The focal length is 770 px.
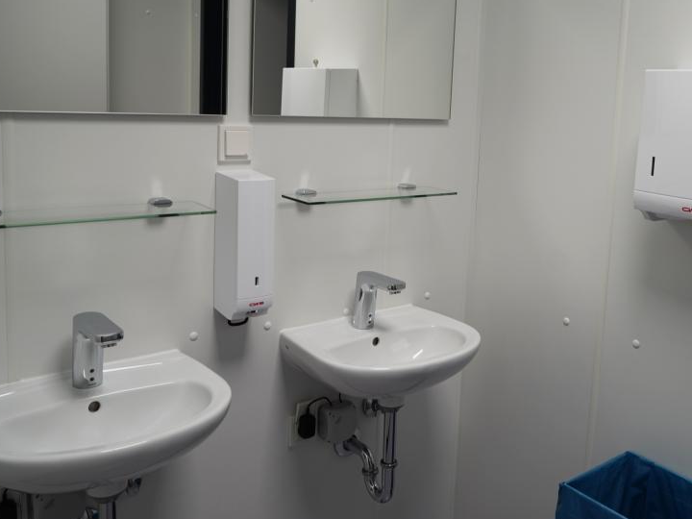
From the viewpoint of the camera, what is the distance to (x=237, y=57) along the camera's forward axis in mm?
1706

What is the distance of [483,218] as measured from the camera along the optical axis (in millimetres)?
2195

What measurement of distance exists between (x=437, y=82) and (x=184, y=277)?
2.89ft

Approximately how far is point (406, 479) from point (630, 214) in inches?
39.9

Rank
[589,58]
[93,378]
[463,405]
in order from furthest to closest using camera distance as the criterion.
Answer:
[463,405]
[589,58]
[93,378]

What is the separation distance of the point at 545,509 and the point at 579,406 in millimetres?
332

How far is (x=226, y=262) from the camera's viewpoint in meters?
1.68

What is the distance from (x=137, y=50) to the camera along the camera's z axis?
1578 mm

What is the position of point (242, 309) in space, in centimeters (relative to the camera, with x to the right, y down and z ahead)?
(-22, 11, 167)

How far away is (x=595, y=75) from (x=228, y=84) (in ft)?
2.89

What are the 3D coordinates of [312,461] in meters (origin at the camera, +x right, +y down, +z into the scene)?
(-0.09, 0.53, 2.02)

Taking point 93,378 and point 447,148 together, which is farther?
point 447,148

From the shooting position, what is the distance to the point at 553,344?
2024 millimetres

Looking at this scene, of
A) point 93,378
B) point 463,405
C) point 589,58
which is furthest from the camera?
point 463,405

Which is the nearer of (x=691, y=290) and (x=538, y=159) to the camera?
(x=691, y=290)

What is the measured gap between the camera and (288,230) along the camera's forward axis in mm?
1853

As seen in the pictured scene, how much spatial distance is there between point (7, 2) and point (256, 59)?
51 cm

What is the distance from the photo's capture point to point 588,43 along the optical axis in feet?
6.08

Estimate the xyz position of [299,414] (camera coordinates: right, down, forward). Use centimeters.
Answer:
(-12, 39, 195)

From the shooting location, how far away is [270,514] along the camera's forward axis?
1960 millimetres

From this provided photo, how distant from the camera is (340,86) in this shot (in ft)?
6.17

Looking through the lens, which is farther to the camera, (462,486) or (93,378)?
(462,486)

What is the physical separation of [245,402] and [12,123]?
2.67ft
